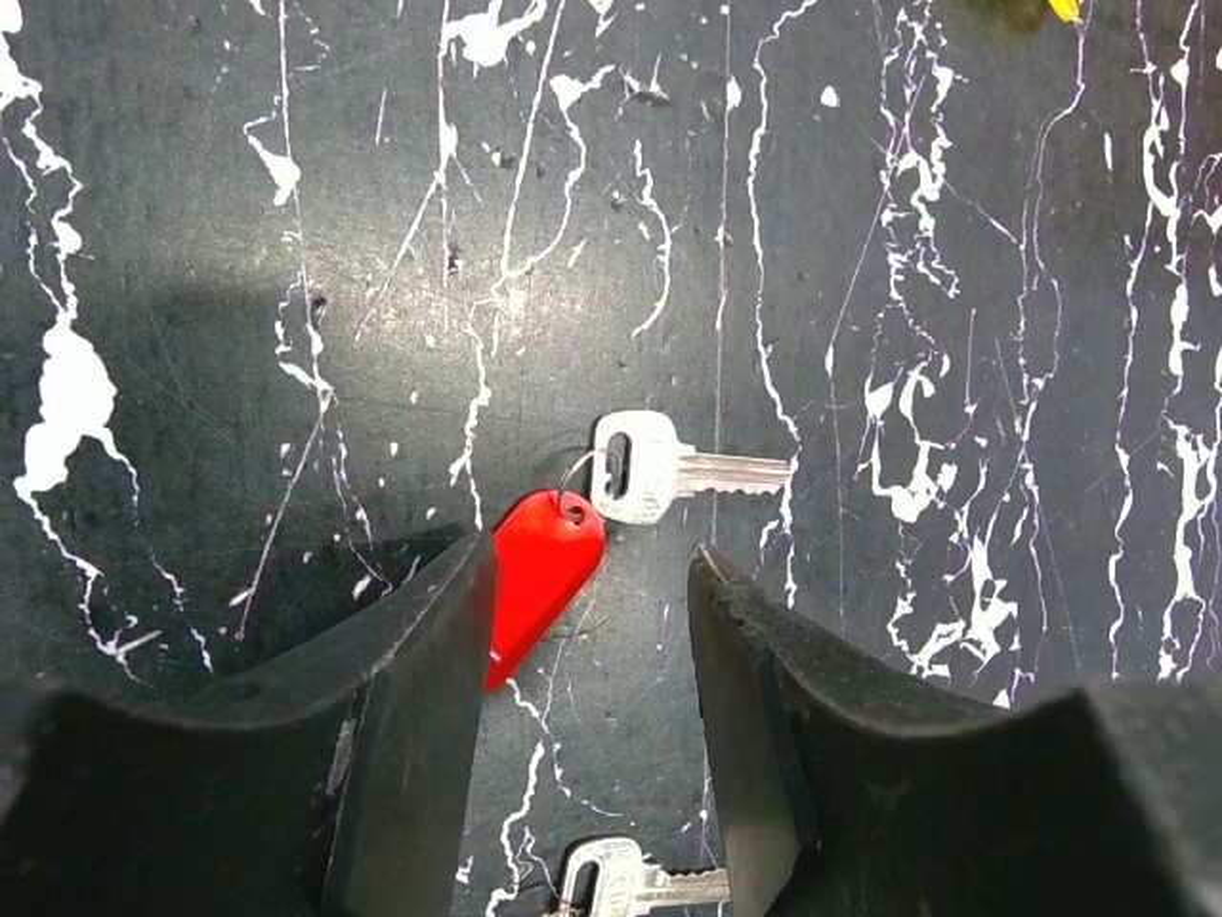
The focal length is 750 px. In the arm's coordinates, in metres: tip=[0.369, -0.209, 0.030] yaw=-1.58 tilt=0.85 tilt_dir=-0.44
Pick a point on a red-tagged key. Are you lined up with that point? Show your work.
Red-tagged key: at (548, 549)
Where the gripper would land if lowered straight down: (579, 554)
Offset right in the picture ~ -0.006 m
Offset up in the picture ~ 0.001 m
Picture right, in the arm's axes = (cos(yaw), sin(yaw)) = (cos(-1.58), sin(-1.58)) = (-0.009, -1.000)
Picture up, in the arm's axes = (-sin(yaw), cos(yaw)) = (1.000, -0.009)
Move = offset right * picture right + offset up * picture up = -0.006 * (-0.009, -1.000) + 0.001 * (1.000, -0.009) = (0.001, 0.006) m
New position = tip + move = (0.369, -0.209) + (0.001, 0.006) = (0.370, -0.203) m
Length of the move = sqrt(0.001**2 + 0.006**2) = 0.006 m
Lined up (within 0.02 m)? 0.006 < 0.02, so yes
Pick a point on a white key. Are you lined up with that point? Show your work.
White key: at (669, 469)
Where the gripper would land if lowered straight down: (579, 554)
Offset right in the picture ~ 0.026 m
Offset up in the picture ~ 0.015 m
Picture right, in the arm's axes = (cos(yaw), sin(yaw)) = (cos(-1.58), sin(-1.58)) = (-0.009, -1.000)
Picture up, in the arm's axes = (-sin(yaw), cos(yaw)) = (1.000, -0.009)
Move = offset right * picture right + offset up * picture up = 0.026 * (-0.009, -1.000) + 0.015 * (1.000, -0.009) = (0.015, -0.026) m
New position = tip + move = (0.369, -0.209) + (0.015, -0.026) = (0.384, -0.235) m
Length of the move = sqrt(0.015**2 + (-0.026)**2) = 0.030 m
Lined up (within 0.02 m)? 0.030 >= 0.02, so no
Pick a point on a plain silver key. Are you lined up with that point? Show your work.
Plain silver key: at (634, 887)
Where the gripper would land if lowered straight down: (579, 554)
Offset right in the picture ~ 0.019 m
Offset up in the picture ~ -0.087 m
Picture right, in the arm's axes = (cos(yaw), sin(yaw)) = (cos(-1.58), sin(-1.58)) = (-0.009, -1.000)
Picture up, in the arm's axes = (-sin(yaw), cos(yaw)) = (1.000, -0.009)
Move = offset right * picture right + offset up * picture up = 0.019 * (-0.009, -1.000) + (-0.087) * (1.000, -0.009) = (-0.087, -0.018) m
New position = tip + move = (0.369, -0.209) + (-0.087, -0.018) = (0.282, -0.227) m
Length of the move = sqrt((-0.087)**2 + (-0.018)**2) = 0.089 m
Lined up (within 0.02 m)? 0.089 >= 0.02, so no
